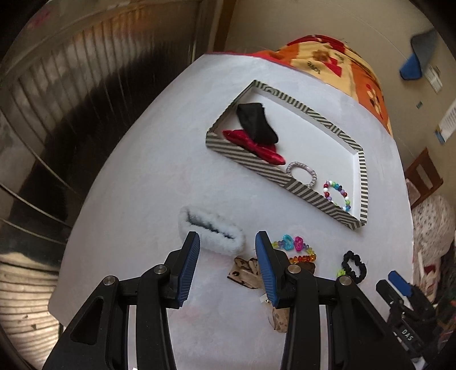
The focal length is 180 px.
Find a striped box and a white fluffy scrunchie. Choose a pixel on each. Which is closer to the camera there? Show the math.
Striped box: pixel (217, 143), depth ≈ 26.3 cm
White fluffy scrunchie: pixel (221, 236), depth ≈ 18.5 cm
Depths: 18.5 < 26.3
Closer: white fluffy scrunchie
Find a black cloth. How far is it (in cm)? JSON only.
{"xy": [250, 114], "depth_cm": 29.1}
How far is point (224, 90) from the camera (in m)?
0.357
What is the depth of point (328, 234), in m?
0.265
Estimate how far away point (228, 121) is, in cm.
31.0
